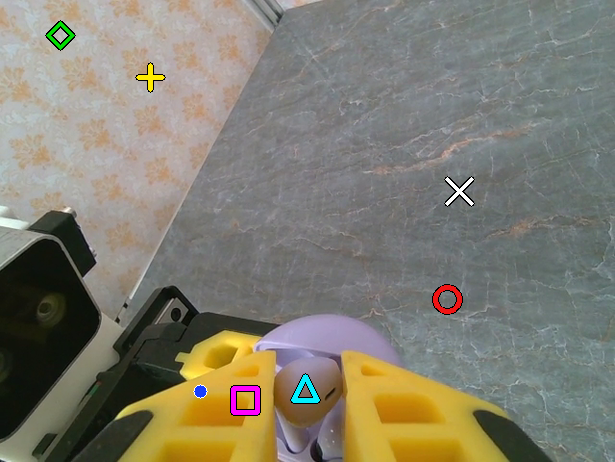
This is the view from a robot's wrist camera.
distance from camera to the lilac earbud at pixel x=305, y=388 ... 0.079 m
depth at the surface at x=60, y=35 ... 0.567 m
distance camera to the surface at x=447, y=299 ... 0.332 m
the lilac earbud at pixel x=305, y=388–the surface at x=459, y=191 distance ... 0.330 m
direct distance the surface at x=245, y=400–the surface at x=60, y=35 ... 0.700 m
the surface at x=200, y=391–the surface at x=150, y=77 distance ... 0.721 m
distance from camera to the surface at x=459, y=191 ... 0.367 m
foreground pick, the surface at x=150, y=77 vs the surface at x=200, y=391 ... The surface at x=200, y=391
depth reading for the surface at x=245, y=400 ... 0.068 m
